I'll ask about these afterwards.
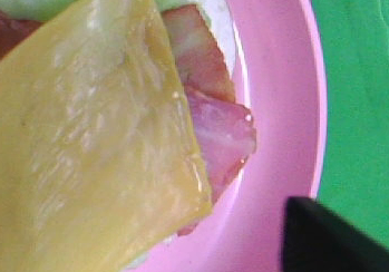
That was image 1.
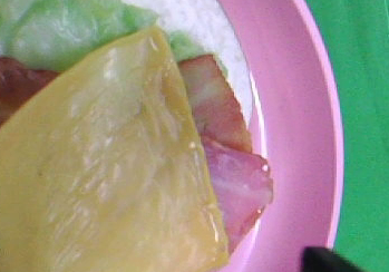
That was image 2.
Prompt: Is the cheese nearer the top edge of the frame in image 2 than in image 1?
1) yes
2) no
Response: 2

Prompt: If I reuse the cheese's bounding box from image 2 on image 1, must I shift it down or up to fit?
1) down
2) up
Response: 2

